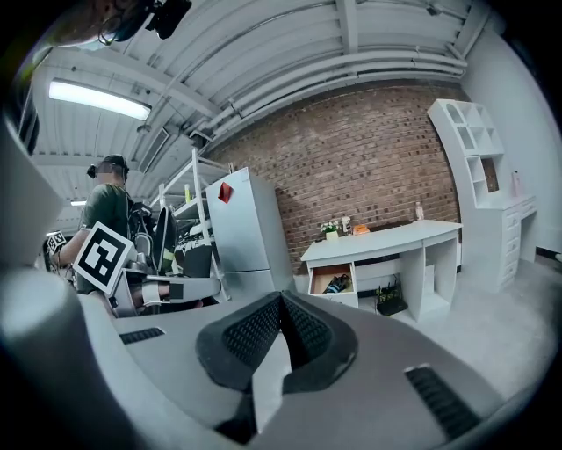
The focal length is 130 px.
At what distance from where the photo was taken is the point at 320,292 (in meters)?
0.86

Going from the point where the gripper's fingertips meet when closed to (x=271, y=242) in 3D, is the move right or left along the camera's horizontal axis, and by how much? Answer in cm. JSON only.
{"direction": "left", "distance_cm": 7.6}

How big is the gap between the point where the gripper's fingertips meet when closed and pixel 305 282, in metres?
1.55

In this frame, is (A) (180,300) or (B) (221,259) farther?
(B) (221,259)

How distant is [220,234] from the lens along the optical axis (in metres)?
1.13

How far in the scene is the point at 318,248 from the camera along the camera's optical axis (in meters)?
1.09

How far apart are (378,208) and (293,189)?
93.2 centimetres

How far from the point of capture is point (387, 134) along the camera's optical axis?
3.351ft

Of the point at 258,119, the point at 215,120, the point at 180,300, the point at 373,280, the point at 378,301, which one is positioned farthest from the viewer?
the point at 258,119

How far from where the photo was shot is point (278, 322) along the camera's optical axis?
0.313ft

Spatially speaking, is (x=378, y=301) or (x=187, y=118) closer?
(x=378, y=301)

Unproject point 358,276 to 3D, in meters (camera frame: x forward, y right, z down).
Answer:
(1.177, 0.776, 0.511)

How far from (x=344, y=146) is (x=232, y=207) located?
4.254 ft

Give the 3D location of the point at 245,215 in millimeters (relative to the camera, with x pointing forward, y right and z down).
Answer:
(1019, -282, -76)

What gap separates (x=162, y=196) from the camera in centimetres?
150.5

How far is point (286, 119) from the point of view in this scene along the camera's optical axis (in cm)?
140.8

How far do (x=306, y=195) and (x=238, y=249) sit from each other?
0.90m

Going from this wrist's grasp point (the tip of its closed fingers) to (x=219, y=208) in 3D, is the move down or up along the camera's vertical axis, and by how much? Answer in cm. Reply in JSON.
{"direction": "up", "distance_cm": 20.1}

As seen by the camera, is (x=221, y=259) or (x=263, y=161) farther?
(x=263, y=161)

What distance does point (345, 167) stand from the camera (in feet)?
4.08

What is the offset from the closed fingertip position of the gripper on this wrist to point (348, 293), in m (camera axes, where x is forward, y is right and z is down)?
(0.529, 0.372, 0.322)

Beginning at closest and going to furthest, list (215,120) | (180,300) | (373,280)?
(180,300), (373,280), (215,120)

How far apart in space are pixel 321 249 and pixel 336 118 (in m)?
1.45

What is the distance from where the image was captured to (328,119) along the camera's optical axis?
1.23 m

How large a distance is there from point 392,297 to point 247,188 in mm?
1695

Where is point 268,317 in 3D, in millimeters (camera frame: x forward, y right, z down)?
(84, -9, 66)

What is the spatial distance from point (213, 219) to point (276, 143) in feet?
3.81
